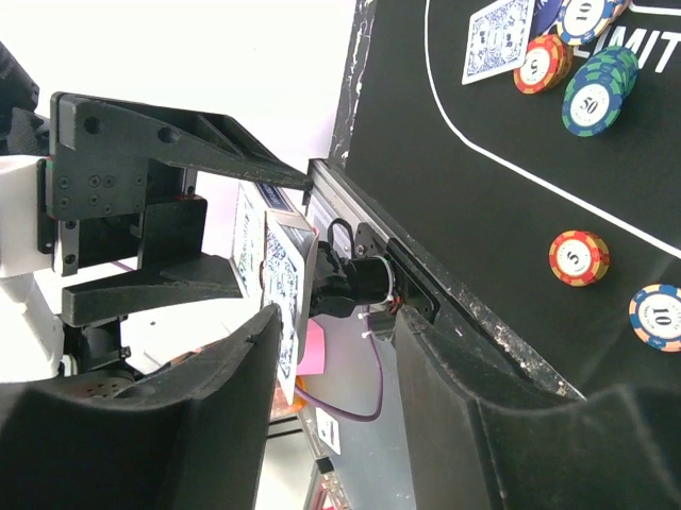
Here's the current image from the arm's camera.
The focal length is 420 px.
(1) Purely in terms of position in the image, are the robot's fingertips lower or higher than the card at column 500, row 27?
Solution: Lower
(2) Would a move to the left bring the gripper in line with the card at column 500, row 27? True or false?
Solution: False
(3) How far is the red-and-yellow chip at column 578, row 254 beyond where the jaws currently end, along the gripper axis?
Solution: 11.6 cm
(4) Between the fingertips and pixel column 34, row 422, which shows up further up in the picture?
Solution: The fingertips
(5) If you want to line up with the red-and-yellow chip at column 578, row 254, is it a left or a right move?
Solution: Right
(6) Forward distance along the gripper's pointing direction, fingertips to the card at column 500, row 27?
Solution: 30.2 cm
